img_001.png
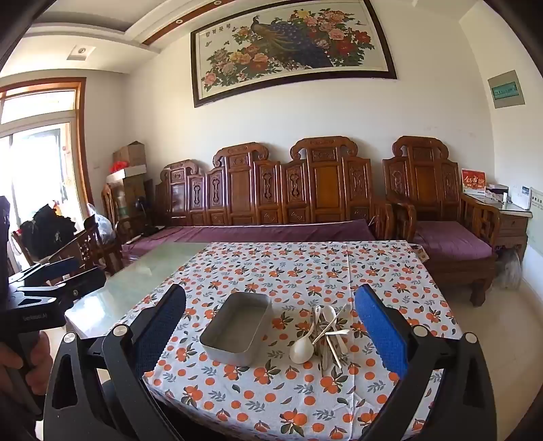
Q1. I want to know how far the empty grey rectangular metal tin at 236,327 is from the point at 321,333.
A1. 8.4 in

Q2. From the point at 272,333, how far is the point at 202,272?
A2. 17.6 in

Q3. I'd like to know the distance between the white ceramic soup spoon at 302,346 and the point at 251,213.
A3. 54.9 in

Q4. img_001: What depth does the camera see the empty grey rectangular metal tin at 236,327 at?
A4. 19.6 in

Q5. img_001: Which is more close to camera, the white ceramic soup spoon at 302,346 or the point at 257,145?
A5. The white ceramic soup spoon at 302,346

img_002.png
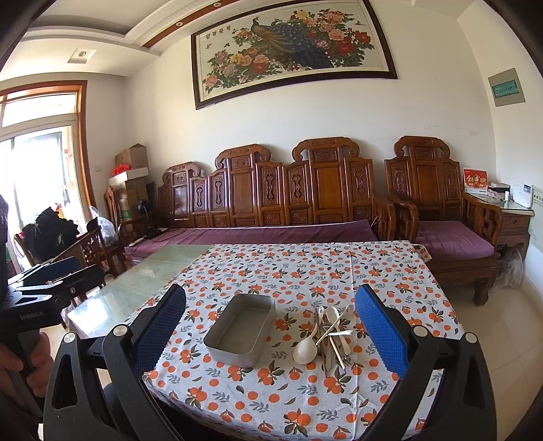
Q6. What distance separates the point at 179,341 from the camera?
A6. 18.1 in

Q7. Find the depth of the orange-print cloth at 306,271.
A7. 28.8 in

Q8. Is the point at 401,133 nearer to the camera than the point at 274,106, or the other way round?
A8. The point at 401,133

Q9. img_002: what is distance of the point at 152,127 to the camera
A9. 74.7 in

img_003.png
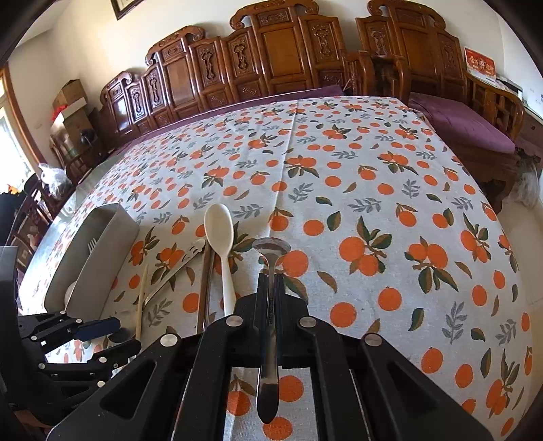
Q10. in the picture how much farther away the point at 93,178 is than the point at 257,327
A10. 22.4 in

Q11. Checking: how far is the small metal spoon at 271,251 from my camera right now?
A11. 5.6 in

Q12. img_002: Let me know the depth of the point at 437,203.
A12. 47.5 in

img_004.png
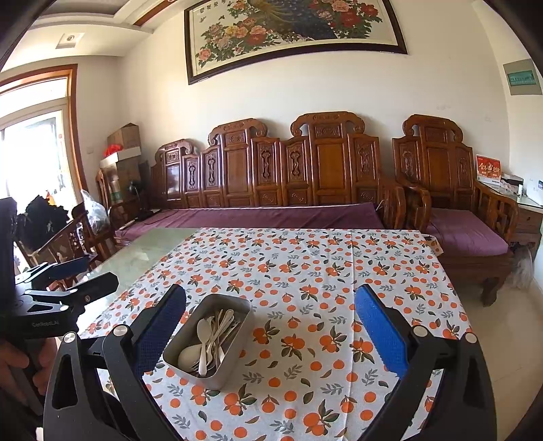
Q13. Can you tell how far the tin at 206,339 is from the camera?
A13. 14.7 in

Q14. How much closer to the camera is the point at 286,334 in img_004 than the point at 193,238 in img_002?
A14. 47.4 in

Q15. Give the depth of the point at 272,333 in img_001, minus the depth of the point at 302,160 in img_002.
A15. -42.4 in

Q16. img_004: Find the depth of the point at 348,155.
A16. 49.9 in

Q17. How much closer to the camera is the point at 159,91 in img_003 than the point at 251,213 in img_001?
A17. 23.4 in

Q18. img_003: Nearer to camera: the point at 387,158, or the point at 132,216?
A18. The point at 387,158

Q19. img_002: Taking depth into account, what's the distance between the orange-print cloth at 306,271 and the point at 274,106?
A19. 54.8 in

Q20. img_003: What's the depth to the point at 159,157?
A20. 18.6 in

